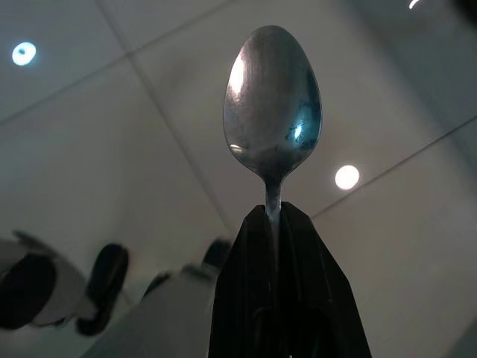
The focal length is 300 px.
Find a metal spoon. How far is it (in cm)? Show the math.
Location: (273, 105)
Edge pixels: (223, 129), (320, 129)
Size in pixels = 320 − 223 = 97 px
Physical size ≈ 4.0 cm
Depth = focal length × physical size ÷ size in pixels = 300 × 4.0 ÷ 97 = 12.4 cm
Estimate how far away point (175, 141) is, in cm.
75.1
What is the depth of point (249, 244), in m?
0.077
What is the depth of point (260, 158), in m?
0.118
